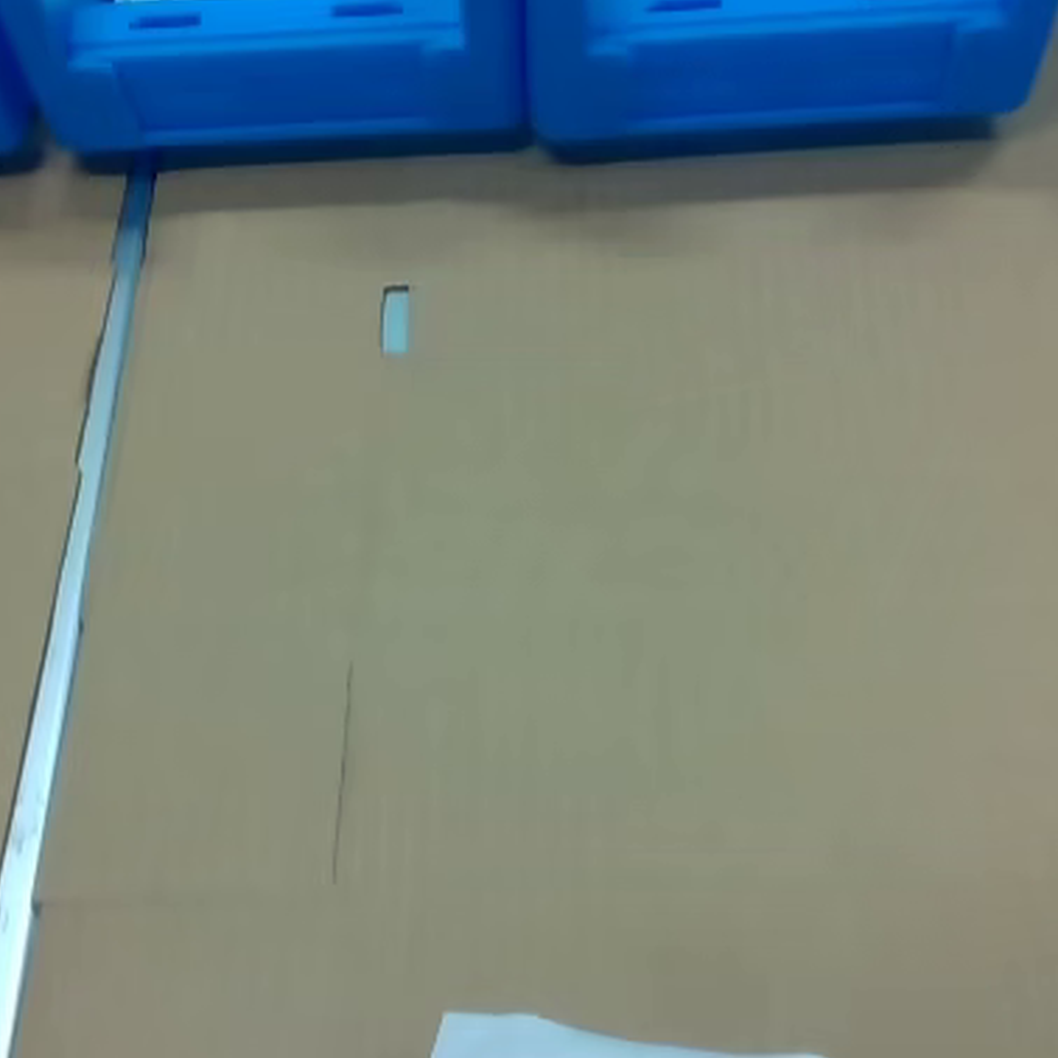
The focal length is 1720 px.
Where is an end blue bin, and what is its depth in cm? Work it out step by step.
Location: (925, 12)
Endpoints: (530, 26), (1051, 26)
Size in the image = 1051 − 530 = 521 px
Physical size ≈ 14.6 cm
Distance from the camera = focal length × physical size / size in the image = 1720 × 14.6 / 521 = 48.2 cm
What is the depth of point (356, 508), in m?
0.477
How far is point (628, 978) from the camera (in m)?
0.395
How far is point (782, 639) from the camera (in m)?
0.443
